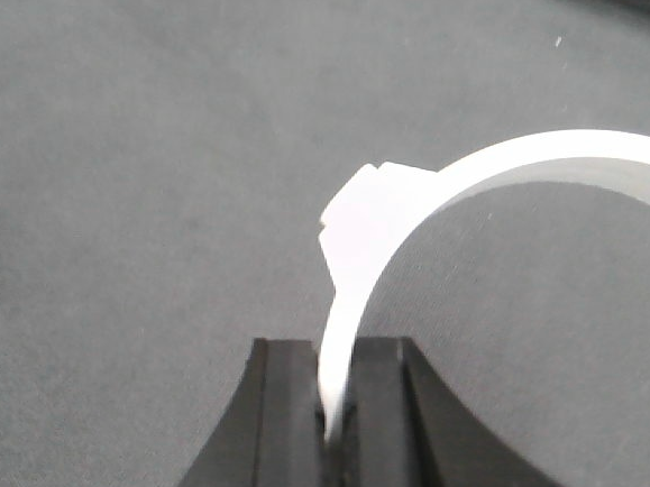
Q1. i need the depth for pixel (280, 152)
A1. 18.7 in

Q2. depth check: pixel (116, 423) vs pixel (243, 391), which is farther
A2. pixel (116, 423)

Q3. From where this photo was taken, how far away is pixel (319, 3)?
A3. 23.5 in

